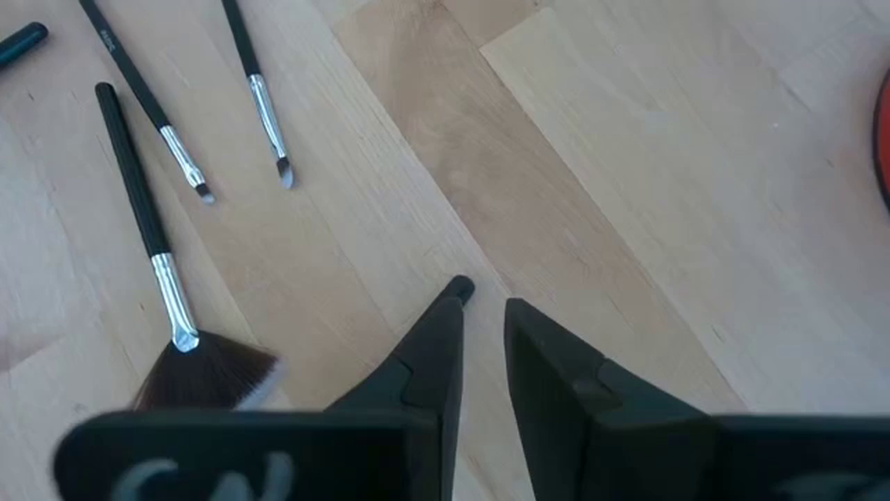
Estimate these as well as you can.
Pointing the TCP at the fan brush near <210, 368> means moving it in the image down.
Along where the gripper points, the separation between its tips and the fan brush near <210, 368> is 5.0 cm.
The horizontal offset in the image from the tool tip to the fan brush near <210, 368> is 10.1 cm to the left.
